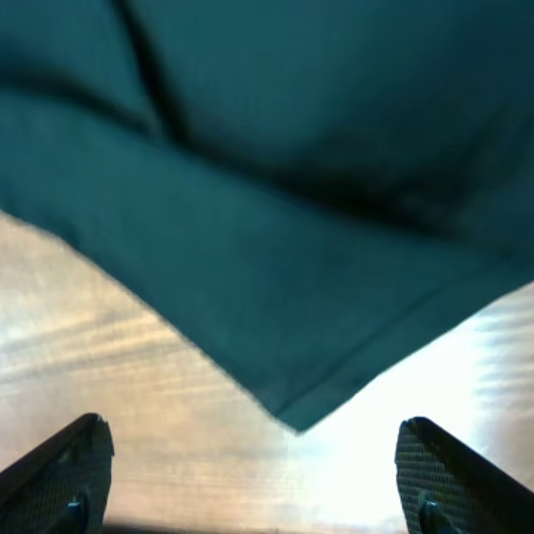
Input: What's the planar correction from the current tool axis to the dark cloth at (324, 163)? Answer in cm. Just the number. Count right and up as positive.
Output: 3.0, 2.5
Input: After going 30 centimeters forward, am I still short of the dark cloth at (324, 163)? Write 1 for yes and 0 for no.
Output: 0
